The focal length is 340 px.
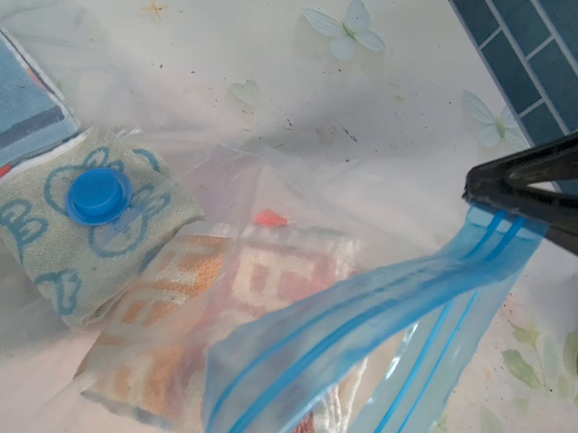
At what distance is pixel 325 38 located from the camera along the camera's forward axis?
1.631 ft

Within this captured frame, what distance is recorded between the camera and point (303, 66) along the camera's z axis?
459 mm

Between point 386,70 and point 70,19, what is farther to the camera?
point 386,70

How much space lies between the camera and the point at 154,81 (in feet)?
1.171

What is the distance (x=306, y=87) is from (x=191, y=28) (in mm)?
146

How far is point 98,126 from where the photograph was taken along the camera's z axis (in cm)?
30.7

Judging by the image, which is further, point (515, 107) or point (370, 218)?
point (515, 107)

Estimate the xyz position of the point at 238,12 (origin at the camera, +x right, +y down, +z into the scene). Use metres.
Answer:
(-0.068, -0.225, 0.448)

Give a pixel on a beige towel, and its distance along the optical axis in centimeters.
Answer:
(46, 241), 24.0 centimeters

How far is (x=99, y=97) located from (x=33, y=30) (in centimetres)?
9.1

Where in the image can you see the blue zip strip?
(343, 330)

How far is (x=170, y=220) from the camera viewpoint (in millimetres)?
271

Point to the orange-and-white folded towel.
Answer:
(170, 326)

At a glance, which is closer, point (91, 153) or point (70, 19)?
point (91, 153)

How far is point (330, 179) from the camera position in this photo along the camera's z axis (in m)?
0.407

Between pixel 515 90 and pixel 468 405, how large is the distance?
0.480m

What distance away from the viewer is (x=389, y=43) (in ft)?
1.794

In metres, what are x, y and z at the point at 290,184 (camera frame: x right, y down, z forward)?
(-0.003, -0.028, 0.380)

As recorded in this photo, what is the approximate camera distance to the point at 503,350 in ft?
1.395

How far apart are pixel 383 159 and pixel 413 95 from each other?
0.118m
